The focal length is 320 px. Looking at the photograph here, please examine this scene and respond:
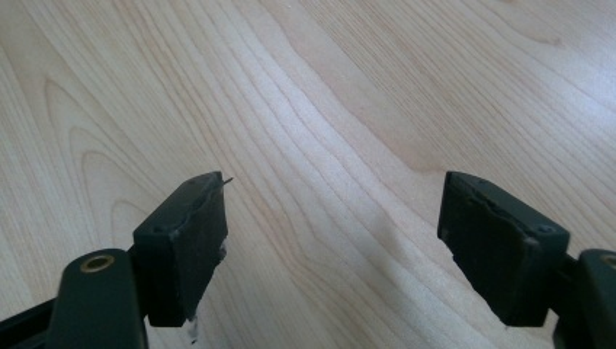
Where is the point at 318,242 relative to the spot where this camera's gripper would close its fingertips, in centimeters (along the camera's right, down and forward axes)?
(-0.4, 2.0, 2.3)

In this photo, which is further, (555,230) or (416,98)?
(416,98)

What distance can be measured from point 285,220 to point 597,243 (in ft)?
0.451

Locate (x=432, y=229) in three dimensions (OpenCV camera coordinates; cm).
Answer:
(5.5, 2.4, 13.8)

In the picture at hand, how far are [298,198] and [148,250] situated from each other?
0.265ft

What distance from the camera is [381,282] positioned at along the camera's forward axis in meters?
0.131

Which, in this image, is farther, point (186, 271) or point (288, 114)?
point (288, 114)

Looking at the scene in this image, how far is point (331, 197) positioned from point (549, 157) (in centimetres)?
10.6

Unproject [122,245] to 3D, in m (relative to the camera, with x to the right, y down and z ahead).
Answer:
(-0.078, 0.030, 0.133)

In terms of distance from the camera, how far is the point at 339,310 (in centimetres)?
12.8

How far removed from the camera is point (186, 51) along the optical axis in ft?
0.523

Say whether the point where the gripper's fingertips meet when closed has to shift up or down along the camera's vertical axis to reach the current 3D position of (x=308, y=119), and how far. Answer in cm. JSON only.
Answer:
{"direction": "up", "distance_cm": 3.5}

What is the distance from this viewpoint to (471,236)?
8.5 centimetres

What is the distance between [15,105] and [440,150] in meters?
0.204

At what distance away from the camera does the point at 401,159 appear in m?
0.146

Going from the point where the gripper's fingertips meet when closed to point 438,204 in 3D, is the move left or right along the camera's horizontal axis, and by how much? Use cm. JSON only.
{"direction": "right", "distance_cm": 5.0}

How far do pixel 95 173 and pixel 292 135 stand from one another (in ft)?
0.299

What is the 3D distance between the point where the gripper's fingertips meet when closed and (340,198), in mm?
29

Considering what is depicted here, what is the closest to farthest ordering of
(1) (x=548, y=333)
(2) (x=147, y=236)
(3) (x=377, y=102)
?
(2) (x=147, y=236)
(1) (x=548, y=333)
(3) (x=377, y=102)

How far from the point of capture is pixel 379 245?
0.445 ft

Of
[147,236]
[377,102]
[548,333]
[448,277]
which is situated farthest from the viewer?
[377,102]

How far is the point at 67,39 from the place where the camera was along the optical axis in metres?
0.160

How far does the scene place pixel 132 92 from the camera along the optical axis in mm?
153

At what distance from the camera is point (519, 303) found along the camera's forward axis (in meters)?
0.070

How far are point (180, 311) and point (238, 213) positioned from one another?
0.230 feet

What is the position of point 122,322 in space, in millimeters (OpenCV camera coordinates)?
(-30, 24, 51)

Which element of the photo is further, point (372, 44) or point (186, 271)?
point (372, 44)
